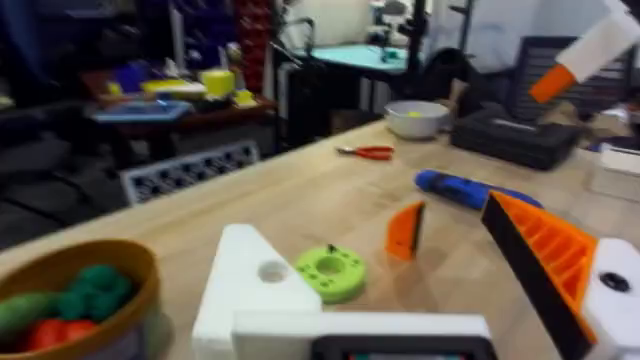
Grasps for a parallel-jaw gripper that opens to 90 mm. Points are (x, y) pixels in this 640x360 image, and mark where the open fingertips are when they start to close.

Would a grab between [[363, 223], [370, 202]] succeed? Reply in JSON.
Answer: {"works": false, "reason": "misses"}

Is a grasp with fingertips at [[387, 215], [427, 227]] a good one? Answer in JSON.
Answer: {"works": true}

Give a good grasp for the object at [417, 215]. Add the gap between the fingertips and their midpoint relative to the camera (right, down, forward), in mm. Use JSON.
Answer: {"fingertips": [[382, 220], [433, 223]], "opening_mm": 65, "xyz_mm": [120, 51, 483]}

